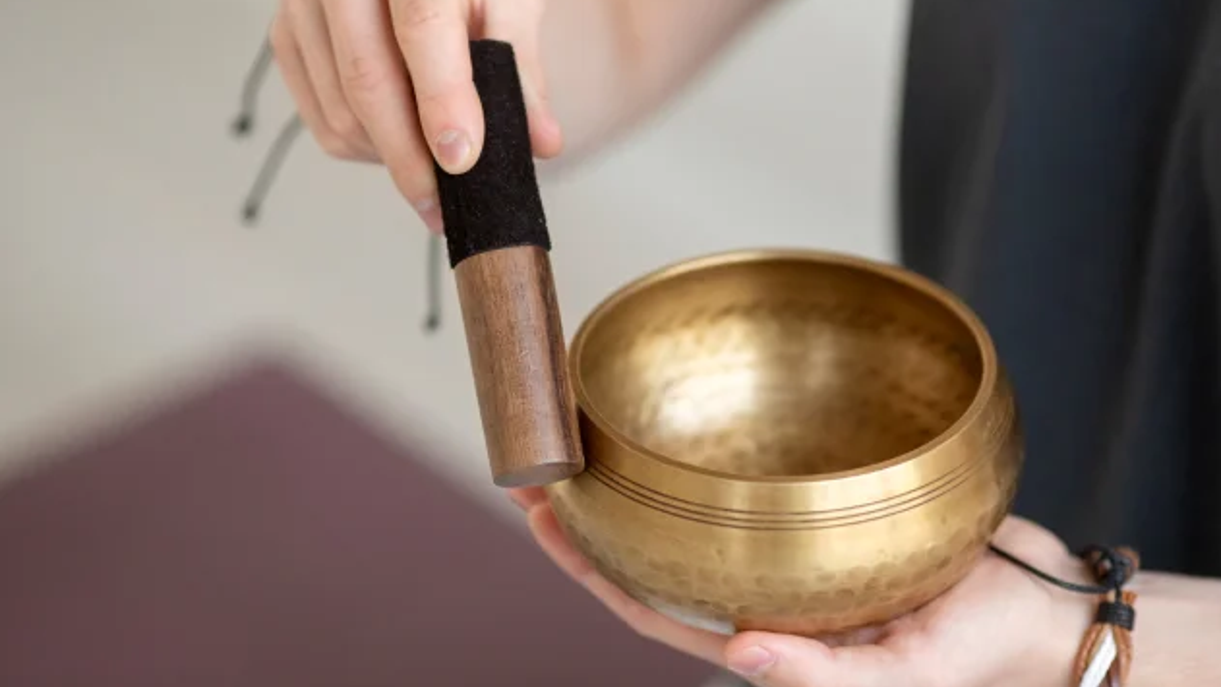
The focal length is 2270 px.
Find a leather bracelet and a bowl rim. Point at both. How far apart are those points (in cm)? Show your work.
Leather bracelet: at (1105, 664), depth ≈ 58.1 cm
Bowl rim: at (790, 256), depth ≈ 63.6 cm
Offset across the image ≈ 13.1 cm
Depth offset = 63.6 - 58.1 = 5.5 cm
Straight-line distance = sqrt(offset across the image^2 + depth offset^2) = sqrt(13.1^2 + 5.5^2) = 14.2 cm
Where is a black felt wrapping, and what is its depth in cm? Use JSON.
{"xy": [498, 169], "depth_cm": 55.7}
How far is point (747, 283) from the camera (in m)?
0.644
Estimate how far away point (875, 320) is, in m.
0.643
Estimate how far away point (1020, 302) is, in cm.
70.4
